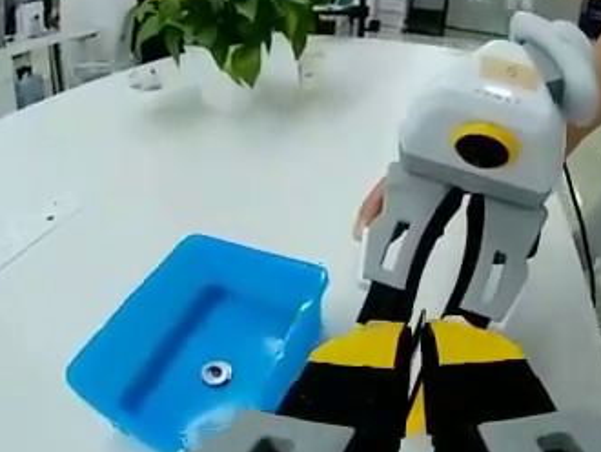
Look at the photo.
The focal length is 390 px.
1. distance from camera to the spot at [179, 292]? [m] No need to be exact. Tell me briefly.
The camera is 0.30 meters from the spot at [179, 292].
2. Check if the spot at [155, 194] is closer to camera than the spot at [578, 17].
yes
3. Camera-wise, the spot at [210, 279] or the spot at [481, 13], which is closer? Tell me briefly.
The spot at [210, 279] sits closer.
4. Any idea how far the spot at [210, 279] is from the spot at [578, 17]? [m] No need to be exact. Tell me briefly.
Just about 5.88 meters.
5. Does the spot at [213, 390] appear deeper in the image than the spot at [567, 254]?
no
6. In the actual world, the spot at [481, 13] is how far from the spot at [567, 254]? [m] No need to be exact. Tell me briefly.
Somewhere around 5.41 meters.
